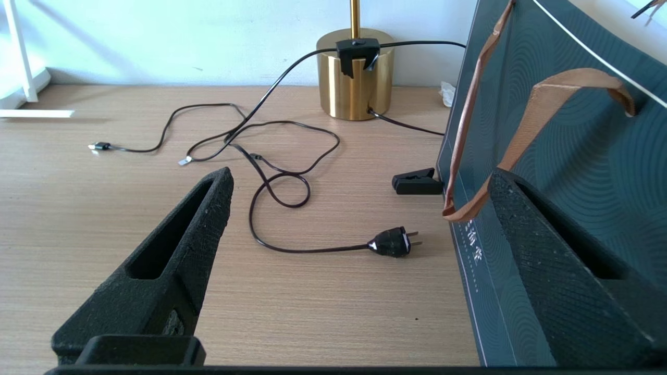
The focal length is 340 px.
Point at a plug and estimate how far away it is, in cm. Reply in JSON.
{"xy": [390, 244], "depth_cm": 36.5}
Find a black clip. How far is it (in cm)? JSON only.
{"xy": [355, 48], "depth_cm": 46.7}
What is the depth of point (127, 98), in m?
0.616
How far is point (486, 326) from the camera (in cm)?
28.6
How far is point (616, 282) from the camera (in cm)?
7.1
